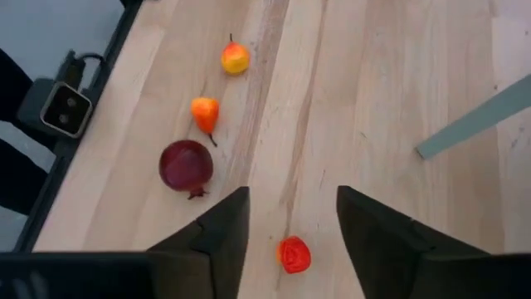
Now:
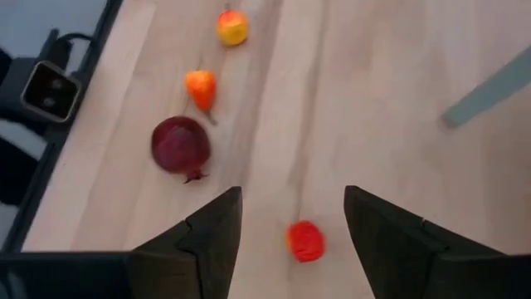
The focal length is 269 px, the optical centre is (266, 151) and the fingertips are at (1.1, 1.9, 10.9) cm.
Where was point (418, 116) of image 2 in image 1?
[395, 148]
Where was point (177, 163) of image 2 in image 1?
[182, 182]
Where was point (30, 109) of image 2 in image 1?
[47, 126]
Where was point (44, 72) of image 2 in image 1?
[61, 93]
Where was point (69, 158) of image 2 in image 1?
[77, 171]
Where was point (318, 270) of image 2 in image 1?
[304, 281]
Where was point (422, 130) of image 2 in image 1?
[398, 161]
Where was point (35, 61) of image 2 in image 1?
[53, 82]
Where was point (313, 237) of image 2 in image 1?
[300, 252]
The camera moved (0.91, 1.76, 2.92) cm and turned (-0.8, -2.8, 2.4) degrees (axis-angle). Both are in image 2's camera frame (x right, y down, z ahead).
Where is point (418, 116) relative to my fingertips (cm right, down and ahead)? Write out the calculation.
Same point in image 1: (395, 148)
Lens distortion: small
With the camera's turn undone = (395, 148) rotated by (0.8, 2.8, -2.4) degrees = (411, 138)
Disparity in y = 138 - 116 = 22 px
Pixels from centre = 138 - 151 = -13 px
Depth = (focal length · move down - pixels from centre · move ahead) / disparity = (269 · 1.76 - (-13) · 2.92) / 22 = (473.44 - (-37.96)) / 22 = 511.4 / 22 = 23.2 cm
Right of the camera = (x - centre x) · depth / focal length = (418 - 266) · 23.2 / 269 = 13.1 cm
Down from the camera = (y - centre y) · depth / focal length = (116 - 151) · 23.2 / 269 = -3.0 cm
From the fingertips = (right, down, depth) - fingertips = (13.1, -3.0, 23.2) - (1.1, 1.9, 10.9) = (12.0, -4.9, 12.3) cm
Would the fingertips close on that exact spot? no
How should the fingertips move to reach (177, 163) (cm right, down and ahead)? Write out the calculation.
Same point in image 1: (182, 182)
Lens distortion: small
With the camera's turn undone = (182, 182) rotated by (0.8, 2.8, -2.4) degrees = (198, 181)
Disparity in x = 198 - 177 = 21 px
Pixels from centre = 198 - 266 = -68 px
Depth = (focal length · move right - pixels from centre · move ahead) / disparity = (269 · 0.91 - (-68) · 2.92) / 21 = (244.79 - (-198.56)) / 21 = 443.35 / 21 = 21.1 cm
Right of the camera = (x - centre x) · depth / focal length = (177 - 266) · 21.1 / 269 = -7.0 cm
Down from the camera = (y - centre y) · depth / focal length = (163 - 151) · 21.1 / 269 = 0.9 cm
From the fingertips = (right, down, depth) - fingertips = (-7.0, 0.9, 21.1) - (1.1, 1.9, 10.9) = (-8.1, -1.0, 10.2) cm
Would the fingertips close on that exact spot? no
